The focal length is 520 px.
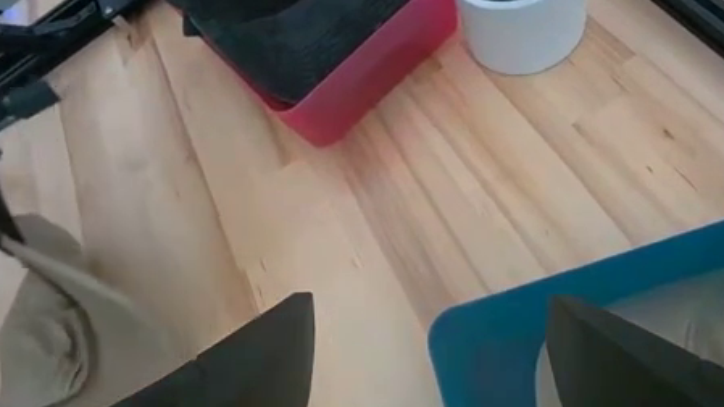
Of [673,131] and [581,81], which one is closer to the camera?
[673,131]

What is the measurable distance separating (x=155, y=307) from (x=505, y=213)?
0.990ft

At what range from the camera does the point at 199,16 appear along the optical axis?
435 mm

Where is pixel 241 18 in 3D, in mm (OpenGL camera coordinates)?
(-94, 145, -423)

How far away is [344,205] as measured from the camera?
16.72 inches

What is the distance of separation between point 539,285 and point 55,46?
2.097ft

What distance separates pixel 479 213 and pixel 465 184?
2.7 centimetres

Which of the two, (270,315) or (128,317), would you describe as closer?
(270,315)

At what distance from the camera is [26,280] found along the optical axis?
19.56 inches

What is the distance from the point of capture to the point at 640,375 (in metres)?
0.071

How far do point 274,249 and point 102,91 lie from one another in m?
0.330

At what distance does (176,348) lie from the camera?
0.425 meters

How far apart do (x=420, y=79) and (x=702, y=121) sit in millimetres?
215

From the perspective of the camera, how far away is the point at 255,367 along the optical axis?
7.1 cm

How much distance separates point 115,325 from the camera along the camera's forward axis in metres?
0.429

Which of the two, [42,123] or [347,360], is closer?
[347,360]

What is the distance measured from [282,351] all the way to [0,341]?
1.733ft

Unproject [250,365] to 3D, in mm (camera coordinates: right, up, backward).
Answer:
(-15, -22, -71)

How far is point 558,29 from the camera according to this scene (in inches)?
14.90

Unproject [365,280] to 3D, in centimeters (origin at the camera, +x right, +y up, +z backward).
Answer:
(0.3, -5.8, -39.0)

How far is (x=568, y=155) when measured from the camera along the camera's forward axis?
1.221 ft

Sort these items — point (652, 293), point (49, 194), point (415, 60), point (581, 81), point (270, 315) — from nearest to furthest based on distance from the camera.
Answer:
point (270, 315) → point (652, 293) → point (581, 81) → point (415, 60) → point (49, 194)

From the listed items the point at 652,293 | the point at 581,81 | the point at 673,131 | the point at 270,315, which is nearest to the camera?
the point at 270,315
